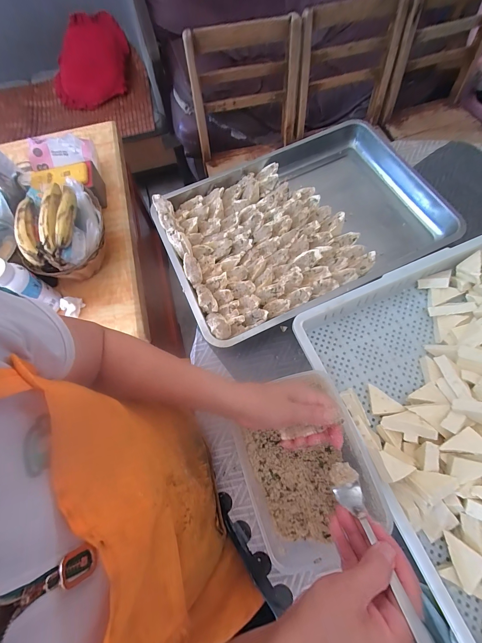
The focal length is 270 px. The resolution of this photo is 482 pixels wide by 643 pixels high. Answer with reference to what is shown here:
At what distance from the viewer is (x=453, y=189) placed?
1.873 feet

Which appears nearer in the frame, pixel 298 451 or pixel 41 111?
pixel 298 451

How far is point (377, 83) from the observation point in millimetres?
1091

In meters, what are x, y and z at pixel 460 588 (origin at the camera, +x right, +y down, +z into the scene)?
(0.275, 0.335, 0.342)

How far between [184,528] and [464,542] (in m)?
0.346

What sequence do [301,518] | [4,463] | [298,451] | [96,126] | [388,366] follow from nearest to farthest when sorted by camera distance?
1. [4,463]
2. [301,518]
3. [298,451]
4. [388,366]
5. [96,126]

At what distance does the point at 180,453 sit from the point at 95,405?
0.502 feet

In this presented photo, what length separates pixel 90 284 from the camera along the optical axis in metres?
0.706

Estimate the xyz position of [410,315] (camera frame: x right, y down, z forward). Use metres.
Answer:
(0.294, -0.011, 0.474)

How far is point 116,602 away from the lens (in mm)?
155

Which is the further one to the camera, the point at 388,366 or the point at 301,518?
the point at 388,366

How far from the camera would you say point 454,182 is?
573 millimetres

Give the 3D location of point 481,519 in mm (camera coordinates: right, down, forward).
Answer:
(287, 236, 325)

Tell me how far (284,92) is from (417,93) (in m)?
0.705

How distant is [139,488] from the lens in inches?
8.56

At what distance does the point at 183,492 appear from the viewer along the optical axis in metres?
0.304

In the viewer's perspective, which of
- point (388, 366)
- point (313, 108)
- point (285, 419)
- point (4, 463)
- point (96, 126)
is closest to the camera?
point (4, 463)

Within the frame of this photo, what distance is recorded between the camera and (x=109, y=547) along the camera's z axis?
0.544ft

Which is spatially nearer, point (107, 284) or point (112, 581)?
point (112, 581)

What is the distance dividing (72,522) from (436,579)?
402 millimetres

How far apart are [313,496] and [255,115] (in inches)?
49.28

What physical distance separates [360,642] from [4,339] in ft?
1.096

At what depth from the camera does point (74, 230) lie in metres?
0.647
